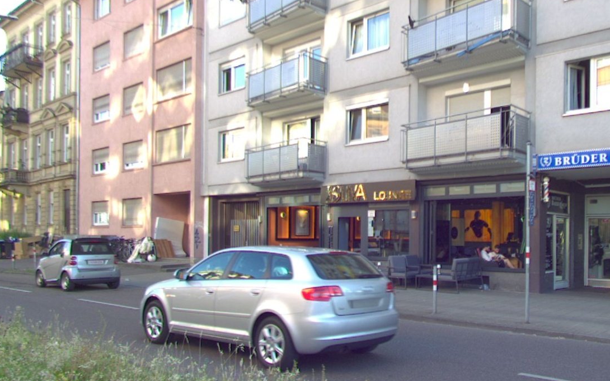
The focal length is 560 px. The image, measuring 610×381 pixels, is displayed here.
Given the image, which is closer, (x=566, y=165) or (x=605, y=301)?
(x=605, y=301)

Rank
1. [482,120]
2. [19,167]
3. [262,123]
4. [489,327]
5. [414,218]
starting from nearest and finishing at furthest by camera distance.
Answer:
[489,327]
[482,120]
[414,218]
[262,123]
[19,167]

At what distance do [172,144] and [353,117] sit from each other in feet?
36.3

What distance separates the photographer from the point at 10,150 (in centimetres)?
4458

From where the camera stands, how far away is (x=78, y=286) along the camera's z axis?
16658 millimetres

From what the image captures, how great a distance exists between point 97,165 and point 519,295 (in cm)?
2682

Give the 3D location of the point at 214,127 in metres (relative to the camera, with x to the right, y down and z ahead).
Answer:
(-3.79, -2.55, 24.62)

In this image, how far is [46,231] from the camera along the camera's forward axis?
38.0m

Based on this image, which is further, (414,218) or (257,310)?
(414,218)

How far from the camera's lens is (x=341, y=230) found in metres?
19.4

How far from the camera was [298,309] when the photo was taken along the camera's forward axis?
6025 millimetres

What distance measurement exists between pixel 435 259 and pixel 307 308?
36.2 ft

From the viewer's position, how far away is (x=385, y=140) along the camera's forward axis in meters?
17.6

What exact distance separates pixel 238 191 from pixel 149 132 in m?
7.27

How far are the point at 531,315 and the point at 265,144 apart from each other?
45.8ft

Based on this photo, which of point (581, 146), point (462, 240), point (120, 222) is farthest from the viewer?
point (120, 222)

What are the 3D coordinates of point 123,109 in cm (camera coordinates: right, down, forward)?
(-951, -413, 3133)

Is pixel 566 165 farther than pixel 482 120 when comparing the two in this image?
No

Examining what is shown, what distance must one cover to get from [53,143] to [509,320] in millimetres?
33897

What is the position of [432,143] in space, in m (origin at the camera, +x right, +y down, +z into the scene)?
(3.56, -1.27, 15.29)

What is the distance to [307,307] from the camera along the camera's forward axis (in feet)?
19.7

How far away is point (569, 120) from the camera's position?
13209mm

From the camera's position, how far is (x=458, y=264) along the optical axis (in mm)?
17540
